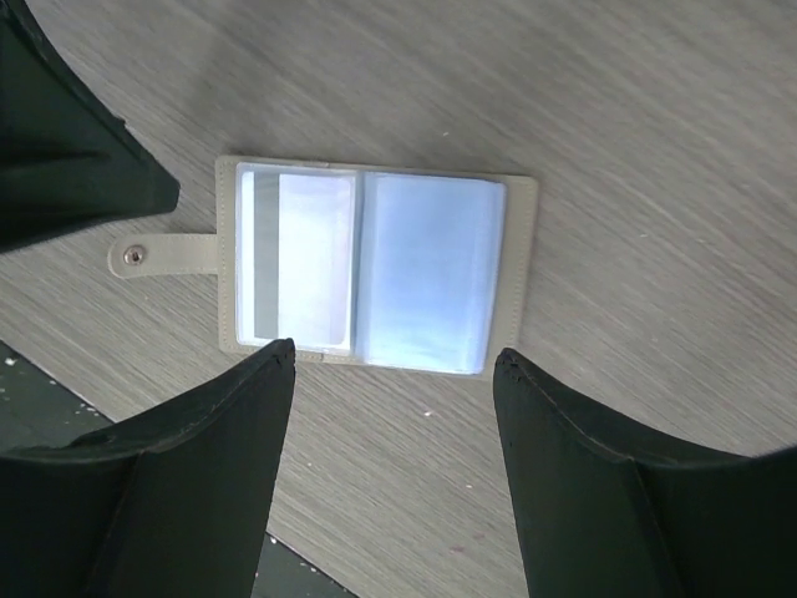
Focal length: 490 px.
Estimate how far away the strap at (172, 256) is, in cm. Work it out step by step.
Physical size ≈ 5.1 cm
Edges: (108, 256), (216, 256)
Apparent size = 216 - 108 = 108 px
Depth = focal length * physical size / apparent size = 490 * 5.1 / 108 = 23.1 cm
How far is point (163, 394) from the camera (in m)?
0.29
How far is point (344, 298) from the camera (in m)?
0.25
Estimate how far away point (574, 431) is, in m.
0.08
